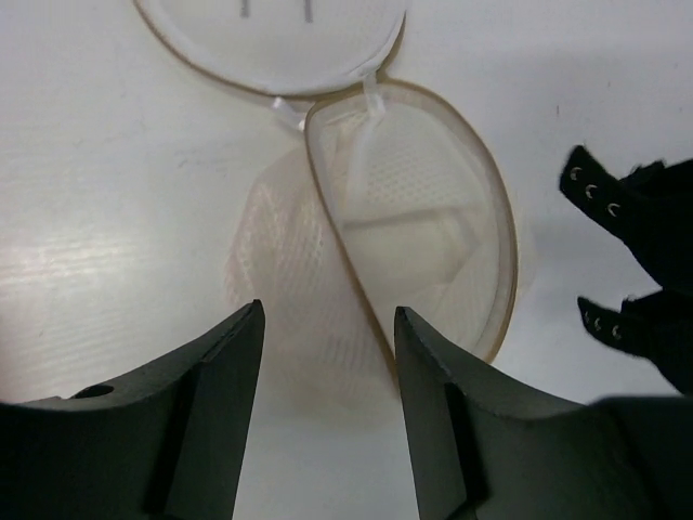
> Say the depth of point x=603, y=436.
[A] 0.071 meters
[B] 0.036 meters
B
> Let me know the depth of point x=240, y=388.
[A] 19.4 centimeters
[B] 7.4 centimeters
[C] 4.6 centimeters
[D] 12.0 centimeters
D
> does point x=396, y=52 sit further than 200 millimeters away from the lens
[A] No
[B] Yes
B
